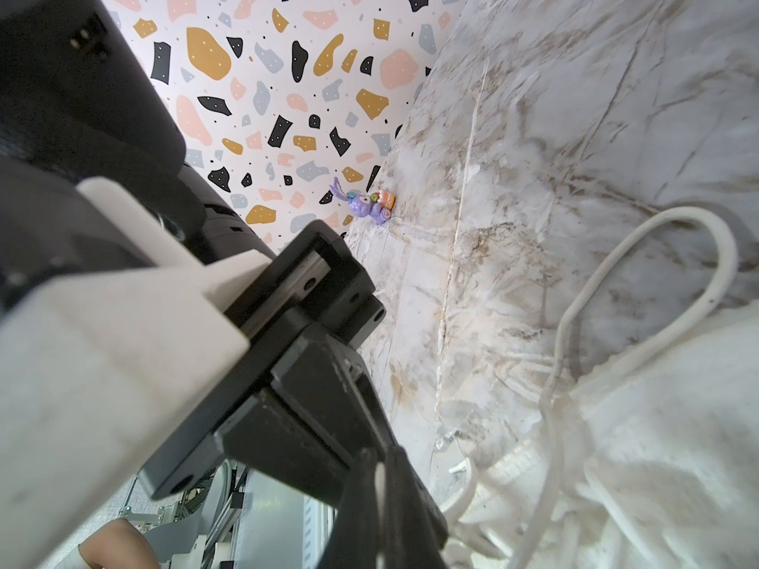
| distance from fingertips to the small purple toy located at (374,204) (inches) | 14.9 |
